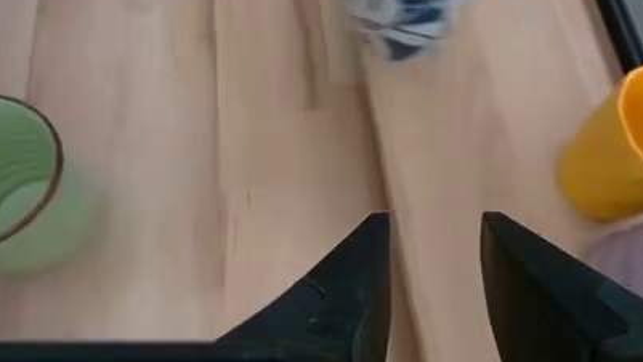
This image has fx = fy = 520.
Q1. The point at (286, 146) — depth? Round it. Spell it out.
A1. Forty-two centimetres.

Q2. Can you tell how far the point at (20, 185) is from the camera? Round it. Spell it out.
A2. Thirty-eight centimetres.

Q3. distance the point at (477, 8) and the point at (0, 188)
Round it. Spell it out.
A3. Thirty-eight centimetres.

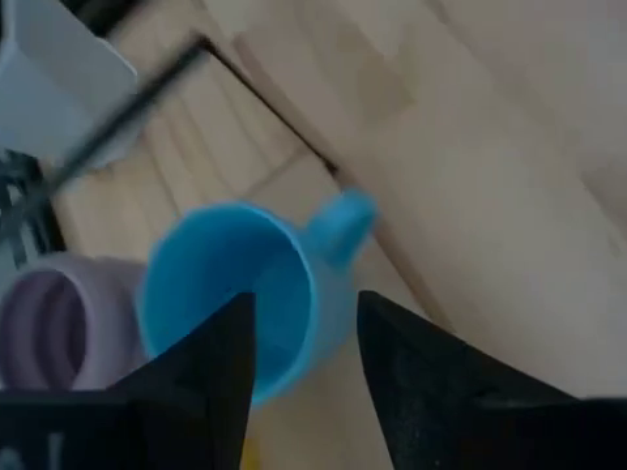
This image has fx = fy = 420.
Q4. The point at (375, 59) — depth? Round it. Spell it out.
A4. Thirty-three centimetres.

Q5. Can you tell how far the point at (110, 299) is from the camera? Round it. Spell it out.
A5. Twenty centimetres.

Q6. distance the point at (299, 324) and the point at (63, 137)
Round it. Spell it out.
A6. Twenty-seven centimetres.

